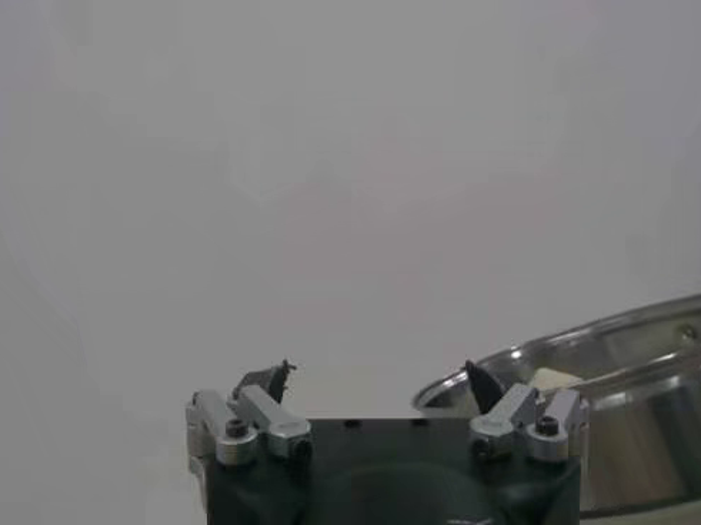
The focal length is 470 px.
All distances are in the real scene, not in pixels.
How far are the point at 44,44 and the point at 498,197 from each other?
696mm

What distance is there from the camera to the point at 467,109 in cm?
75.6

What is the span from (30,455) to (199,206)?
381 millimetres

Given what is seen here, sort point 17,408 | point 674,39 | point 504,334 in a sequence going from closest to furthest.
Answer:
point 17,408
point 504,334
point 674,39

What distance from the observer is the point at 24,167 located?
2.059 ft

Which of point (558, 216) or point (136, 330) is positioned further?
point (558, 216)

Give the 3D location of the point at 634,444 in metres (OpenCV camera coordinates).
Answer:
(0.162, 0.104, 0.264)

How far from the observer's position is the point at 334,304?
26.50 inches

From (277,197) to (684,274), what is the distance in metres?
0.671

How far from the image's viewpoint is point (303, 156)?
27.53 inches

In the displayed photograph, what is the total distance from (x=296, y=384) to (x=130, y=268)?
0.274 meters

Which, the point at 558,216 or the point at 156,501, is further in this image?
the point at 558,216

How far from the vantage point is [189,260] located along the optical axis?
2.126 feet

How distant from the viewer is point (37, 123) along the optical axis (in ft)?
2.091

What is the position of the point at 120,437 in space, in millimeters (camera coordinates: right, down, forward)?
(-297, 226, 604)

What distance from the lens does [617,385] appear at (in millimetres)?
266

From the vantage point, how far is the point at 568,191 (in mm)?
760

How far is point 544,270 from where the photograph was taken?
2.393 feet

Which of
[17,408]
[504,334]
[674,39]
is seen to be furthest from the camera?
[674,39]

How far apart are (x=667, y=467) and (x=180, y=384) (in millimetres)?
546

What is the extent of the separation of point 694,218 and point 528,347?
1.632ft

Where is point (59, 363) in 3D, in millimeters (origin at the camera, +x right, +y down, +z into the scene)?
(-376, 130, 604)
